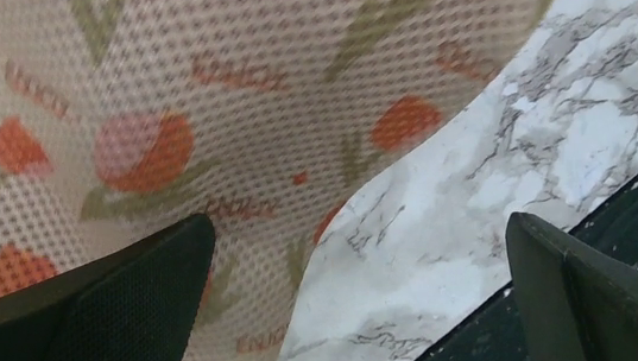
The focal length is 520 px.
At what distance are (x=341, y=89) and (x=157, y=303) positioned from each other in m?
0.064

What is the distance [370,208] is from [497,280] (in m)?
0.080

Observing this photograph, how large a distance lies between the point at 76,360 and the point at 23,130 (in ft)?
0.276

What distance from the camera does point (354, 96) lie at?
12.9 cm

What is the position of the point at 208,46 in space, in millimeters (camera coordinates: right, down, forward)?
(-24, -29, 116)

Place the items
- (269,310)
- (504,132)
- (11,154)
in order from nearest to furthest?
(11,154)
(269,310)
(504,132)

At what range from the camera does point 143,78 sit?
0.396ft

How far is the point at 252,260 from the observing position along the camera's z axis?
164 mm

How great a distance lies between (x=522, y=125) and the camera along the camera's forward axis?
23.2cm

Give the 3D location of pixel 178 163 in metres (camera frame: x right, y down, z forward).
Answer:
(-0.035, -0.005, 0.137)

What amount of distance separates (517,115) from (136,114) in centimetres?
17.1

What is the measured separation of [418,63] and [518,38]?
0.084 feet

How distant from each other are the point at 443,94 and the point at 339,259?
11.3 centimetres

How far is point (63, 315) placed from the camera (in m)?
0.085

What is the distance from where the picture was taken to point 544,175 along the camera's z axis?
241 millimetres

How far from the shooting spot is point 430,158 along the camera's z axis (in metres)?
0.225

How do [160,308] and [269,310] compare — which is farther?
[269,310]

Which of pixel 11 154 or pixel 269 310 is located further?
pixel 269 310

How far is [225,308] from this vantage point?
16.7 cm

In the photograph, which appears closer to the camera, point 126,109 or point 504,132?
point 126,109

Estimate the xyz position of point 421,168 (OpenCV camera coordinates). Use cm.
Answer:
(4.6, -0.6, 22.5)

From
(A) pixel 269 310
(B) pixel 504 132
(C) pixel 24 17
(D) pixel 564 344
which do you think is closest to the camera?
(D) pixel 564 344

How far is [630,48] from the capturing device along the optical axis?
0.236m
